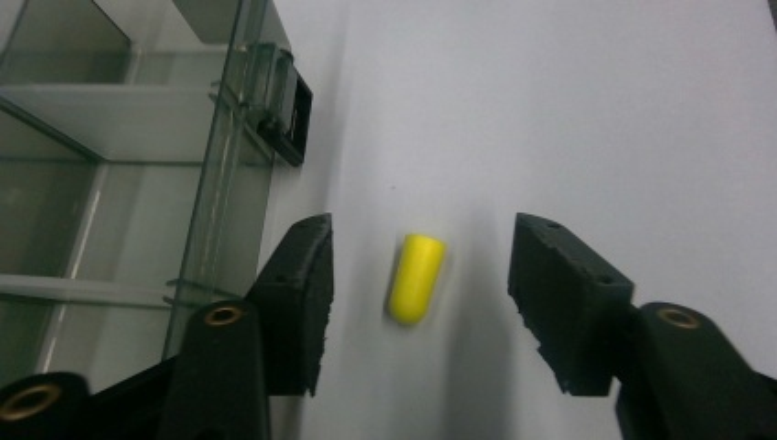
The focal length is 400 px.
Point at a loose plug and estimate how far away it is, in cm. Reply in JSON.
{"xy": [415, 277], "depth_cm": 11.2}
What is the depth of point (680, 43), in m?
0.14
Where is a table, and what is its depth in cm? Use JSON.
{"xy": [594, 110], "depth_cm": 13.5}
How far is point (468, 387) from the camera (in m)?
0.11
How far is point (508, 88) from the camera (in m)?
0.14
